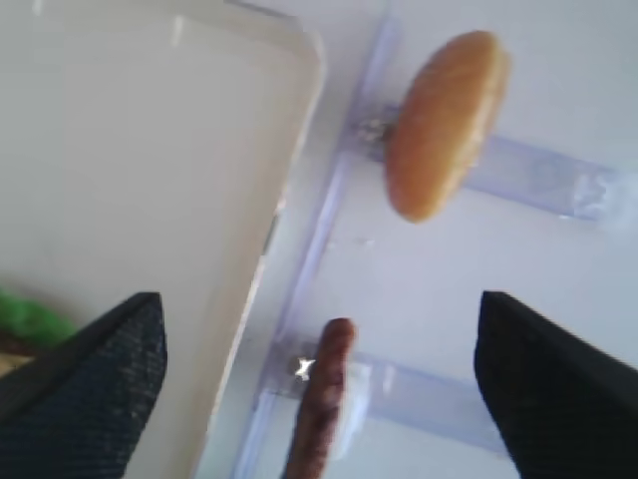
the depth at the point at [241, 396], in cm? 30.2 cm
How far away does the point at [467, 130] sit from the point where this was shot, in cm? 19.6 cm
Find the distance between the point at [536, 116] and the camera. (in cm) 28.8 cm
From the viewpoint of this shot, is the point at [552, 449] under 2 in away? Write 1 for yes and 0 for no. 0
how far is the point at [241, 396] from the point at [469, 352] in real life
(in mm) 142 mm
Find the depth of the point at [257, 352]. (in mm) 301 mm
